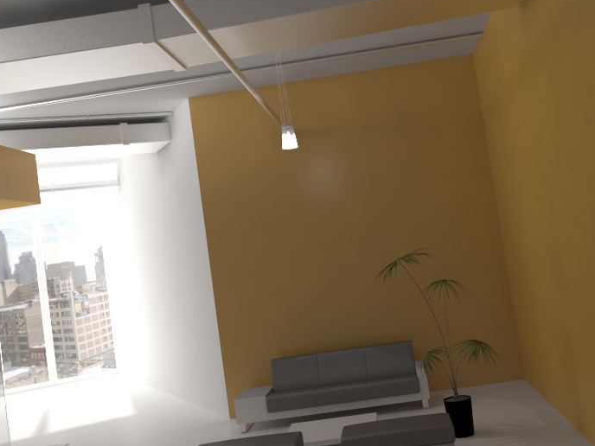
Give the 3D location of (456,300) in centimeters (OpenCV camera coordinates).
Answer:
(216, 105, 1038)

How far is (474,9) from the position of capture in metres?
6.92

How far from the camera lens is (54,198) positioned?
17.9m

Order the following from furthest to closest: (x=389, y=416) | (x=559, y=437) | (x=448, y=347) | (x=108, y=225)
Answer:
(x=108, y=225), (x=448, y=347), (x=389, y=416), (x=559, y=437)

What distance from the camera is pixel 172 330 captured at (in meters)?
13.1

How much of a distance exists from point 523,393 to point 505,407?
27.1 inches

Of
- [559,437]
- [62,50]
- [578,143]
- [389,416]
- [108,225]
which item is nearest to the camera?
[578,143]

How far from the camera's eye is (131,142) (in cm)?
1168

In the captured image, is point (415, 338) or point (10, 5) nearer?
point (10, 5)

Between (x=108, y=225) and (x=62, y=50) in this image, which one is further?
(x=108, y=225)

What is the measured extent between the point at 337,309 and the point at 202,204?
2386mm

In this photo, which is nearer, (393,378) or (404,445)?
(404,445)

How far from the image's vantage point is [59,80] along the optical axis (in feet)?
24.1

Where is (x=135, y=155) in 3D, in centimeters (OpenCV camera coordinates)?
(-298, -125, 1425)

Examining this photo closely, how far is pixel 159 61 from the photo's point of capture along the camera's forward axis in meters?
7.10

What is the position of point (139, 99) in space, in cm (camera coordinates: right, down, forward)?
(-217, -170, 1062)

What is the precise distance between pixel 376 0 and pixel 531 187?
110 inches

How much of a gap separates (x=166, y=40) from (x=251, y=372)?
5.54 m

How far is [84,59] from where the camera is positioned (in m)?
6.74

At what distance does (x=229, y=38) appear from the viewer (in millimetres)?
6692

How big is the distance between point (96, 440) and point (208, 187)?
147 inches

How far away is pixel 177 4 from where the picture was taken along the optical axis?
4.92 m

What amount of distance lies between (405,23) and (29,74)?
136 inches
